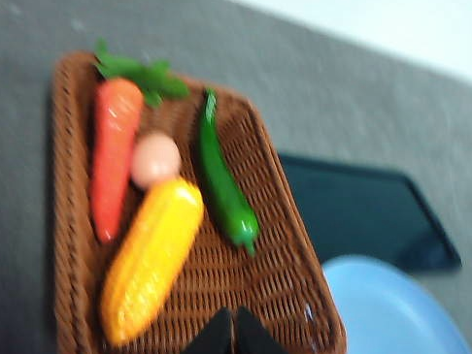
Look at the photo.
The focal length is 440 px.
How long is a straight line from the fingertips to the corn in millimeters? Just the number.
180
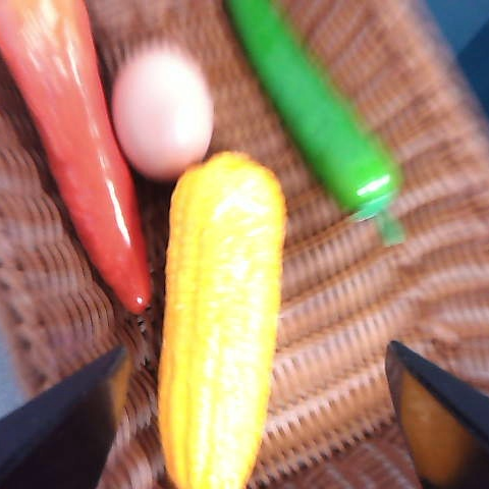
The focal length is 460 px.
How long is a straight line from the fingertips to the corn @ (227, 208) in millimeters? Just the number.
68
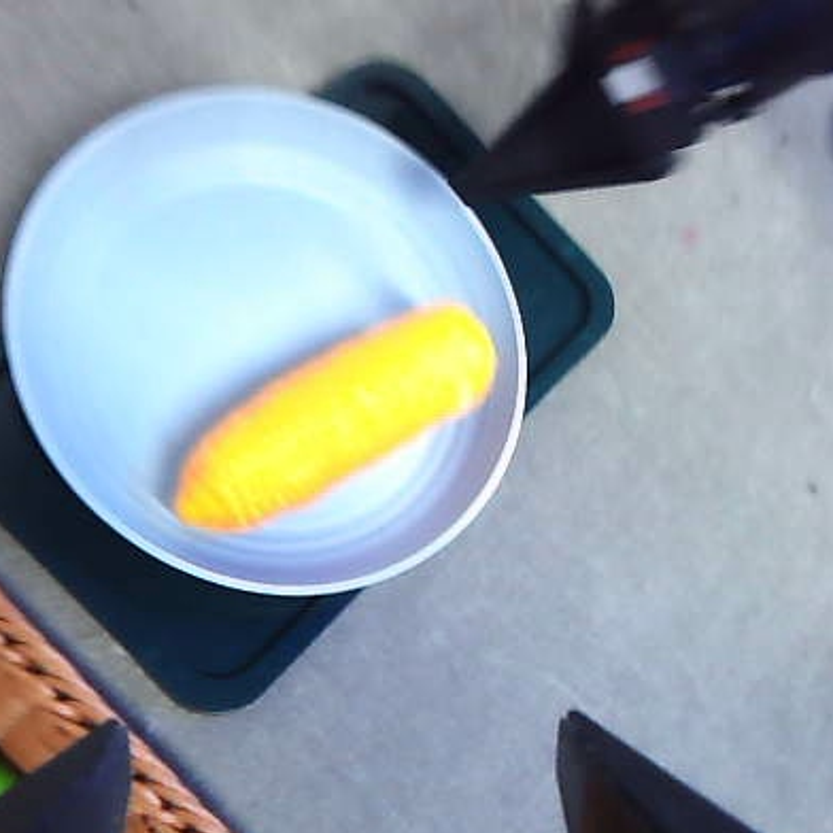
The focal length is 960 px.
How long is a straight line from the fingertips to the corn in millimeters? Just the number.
261
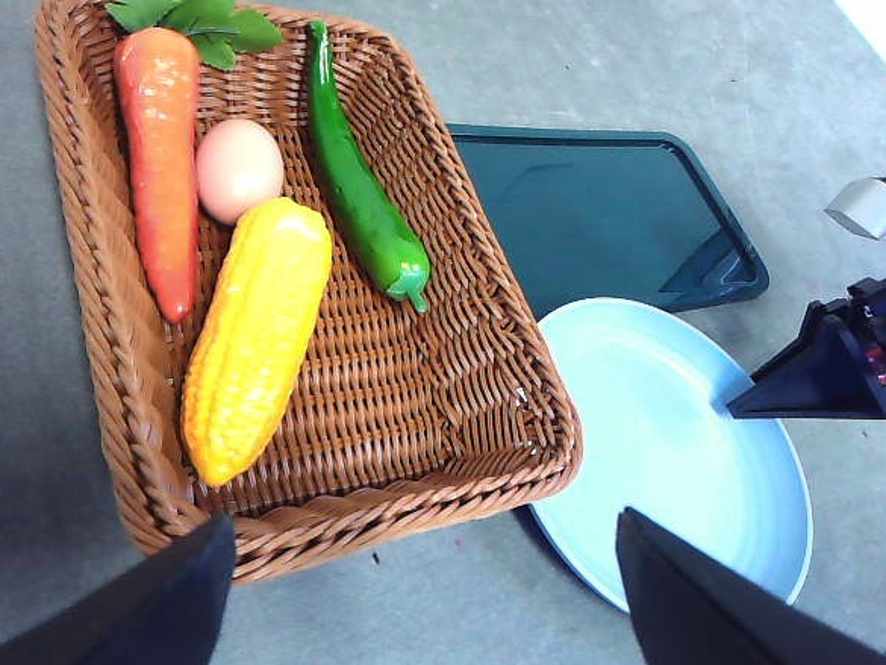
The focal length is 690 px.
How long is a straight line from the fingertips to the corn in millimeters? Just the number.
177
